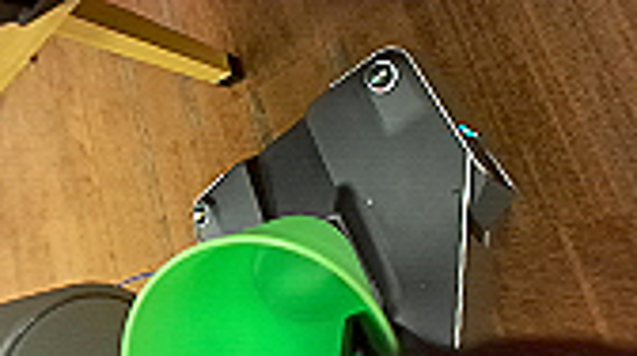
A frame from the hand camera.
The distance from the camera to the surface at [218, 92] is 119.5 centimetres.
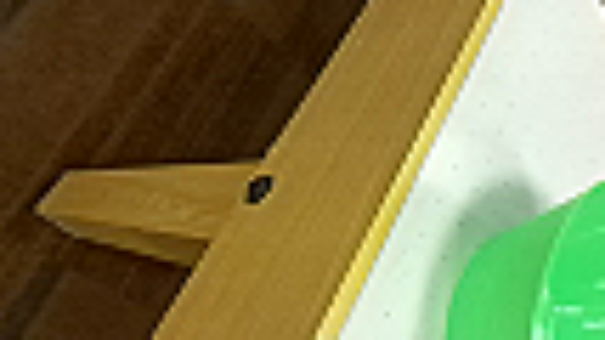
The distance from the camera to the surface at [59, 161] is 92.5 centimetres.
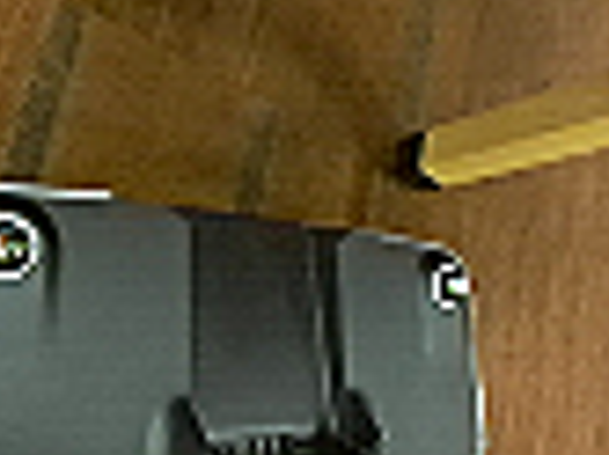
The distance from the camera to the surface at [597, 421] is 151.1 centimetres.
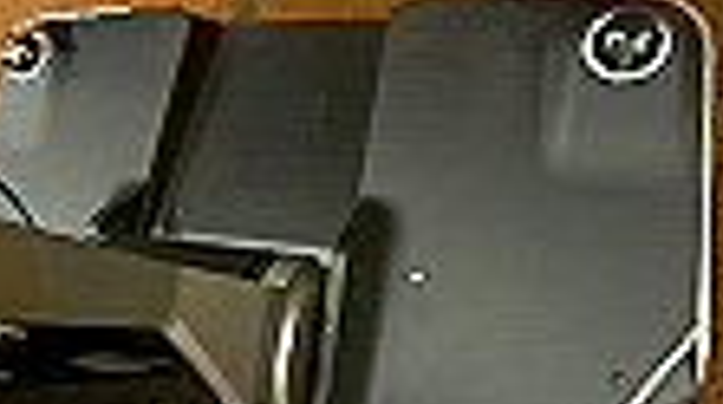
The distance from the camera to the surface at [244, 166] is 51.8 centimetres.
